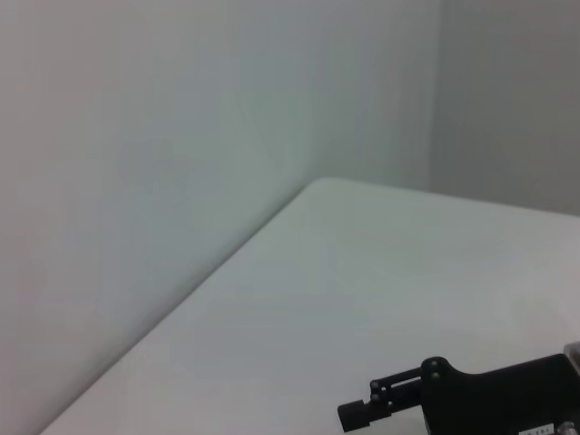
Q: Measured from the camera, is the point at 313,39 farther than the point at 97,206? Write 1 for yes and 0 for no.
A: 1
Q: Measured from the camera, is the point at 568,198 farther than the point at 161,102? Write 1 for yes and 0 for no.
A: 1
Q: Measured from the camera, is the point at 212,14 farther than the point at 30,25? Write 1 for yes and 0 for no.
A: 1
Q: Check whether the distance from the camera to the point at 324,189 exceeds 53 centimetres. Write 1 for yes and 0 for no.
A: 1
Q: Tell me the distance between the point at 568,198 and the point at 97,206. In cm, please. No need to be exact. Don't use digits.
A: ninety-four centimetres
